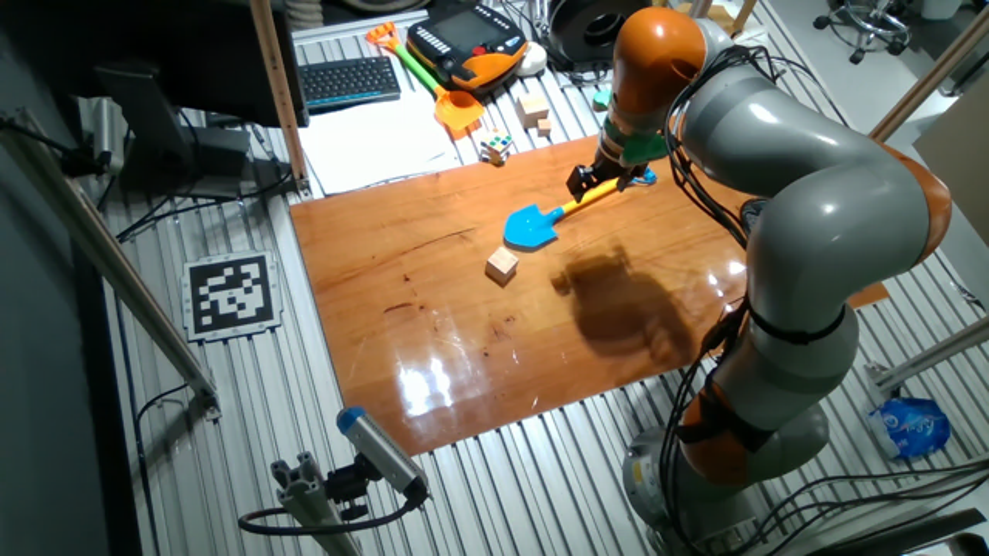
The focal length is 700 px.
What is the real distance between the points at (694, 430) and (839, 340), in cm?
24.4
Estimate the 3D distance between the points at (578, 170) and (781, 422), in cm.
55.3
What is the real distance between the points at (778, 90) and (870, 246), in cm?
24.6
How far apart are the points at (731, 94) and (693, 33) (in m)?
0.159
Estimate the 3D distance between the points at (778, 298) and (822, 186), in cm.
12.5
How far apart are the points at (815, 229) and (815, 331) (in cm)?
13.7
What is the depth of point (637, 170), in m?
1.305
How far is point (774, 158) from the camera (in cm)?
81.7
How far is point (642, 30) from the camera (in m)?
0.951
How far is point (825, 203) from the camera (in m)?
0.703
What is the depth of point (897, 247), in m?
0.702
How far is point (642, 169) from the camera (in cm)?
128.3
